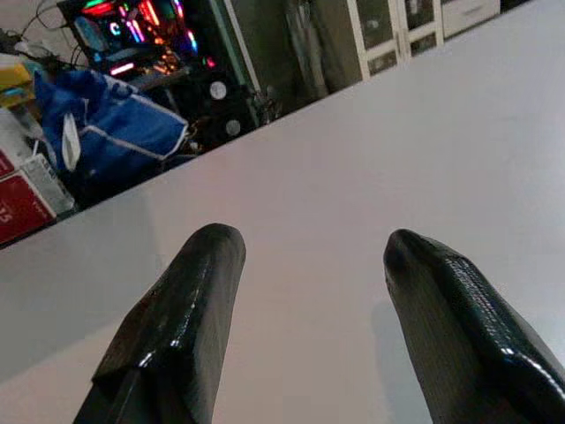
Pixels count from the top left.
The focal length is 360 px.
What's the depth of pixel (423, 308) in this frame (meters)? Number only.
0.077

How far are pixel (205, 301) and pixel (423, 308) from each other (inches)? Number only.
1.8

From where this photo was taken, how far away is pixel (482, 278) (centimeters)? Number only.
7.3

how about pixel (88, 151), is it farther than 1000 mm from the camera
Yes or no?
No

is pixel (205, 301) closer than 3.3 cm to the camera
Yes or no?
No

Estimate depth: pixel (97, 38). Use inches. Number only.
37.9

